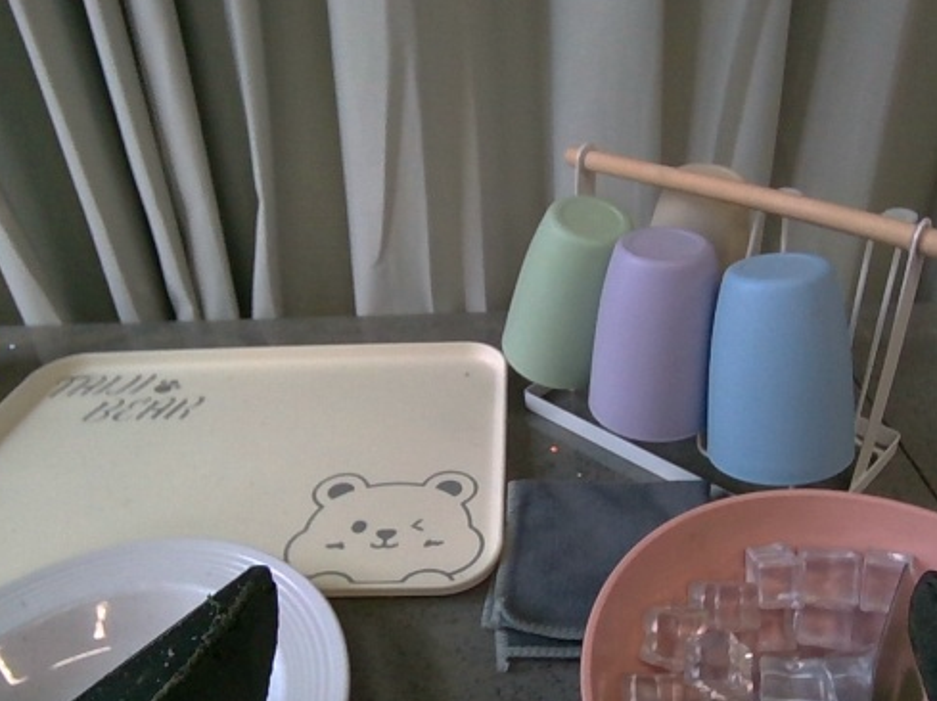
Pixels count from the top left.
**Which one is the hand closer to, the white plate located at <25, 646> or the cream bear tray located at <349, 460>?
[a] the white plate [b] the cream bear tray**
a

